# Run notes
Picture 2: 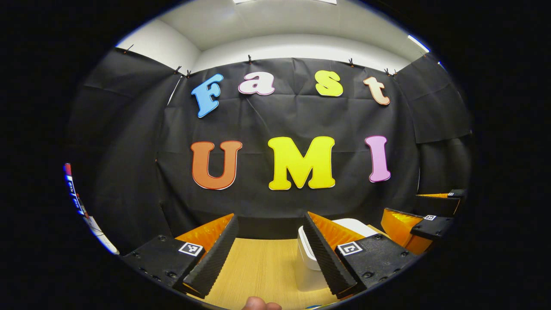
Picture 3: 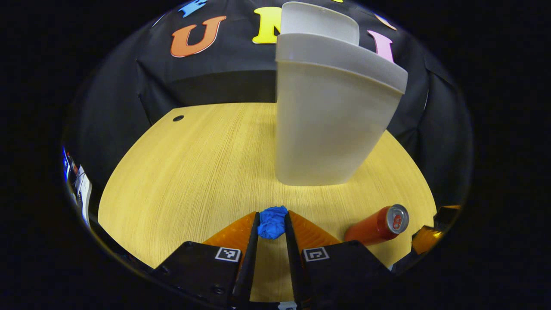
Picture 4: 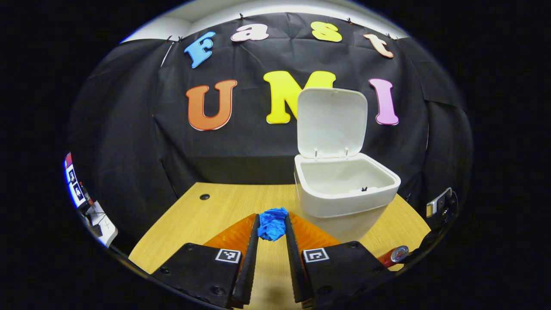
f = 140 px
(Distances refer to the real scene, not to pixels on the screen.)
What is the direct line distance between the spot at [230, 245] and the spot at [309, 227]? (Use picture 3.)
6.5 cm

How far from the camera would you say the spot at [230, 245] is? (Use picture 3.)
7.2 cm

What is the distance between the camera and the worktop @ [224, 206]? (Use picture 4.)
51.0 cm

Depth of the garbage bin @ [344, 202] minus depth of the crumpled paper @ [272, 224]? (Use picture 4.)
4.2 cm

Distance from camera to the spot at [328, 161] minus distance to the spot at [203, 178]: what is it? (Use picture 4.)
-38.9 cm

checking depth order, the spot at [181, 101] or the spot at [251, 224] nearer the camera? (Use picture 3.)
the spot at [251, 224]

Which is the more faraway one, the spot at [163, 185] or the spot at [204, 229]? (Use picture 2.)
the spot at [163, 185]

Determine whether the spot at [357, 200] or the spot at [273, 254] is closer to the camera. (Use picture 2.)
the spot at [273, 254]

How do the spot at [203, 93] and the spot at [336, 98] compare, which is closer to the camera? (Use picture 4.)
the spot at [336, 98]

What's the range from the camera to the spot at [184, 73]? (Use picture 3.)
44.2 cm

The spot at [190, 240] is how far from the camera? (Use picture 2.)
7.1 cm

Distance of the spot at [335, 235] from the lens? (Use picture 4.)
22.3 cm

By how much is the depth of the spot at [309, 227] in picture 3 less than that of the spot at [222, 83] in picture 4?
46.0 cm

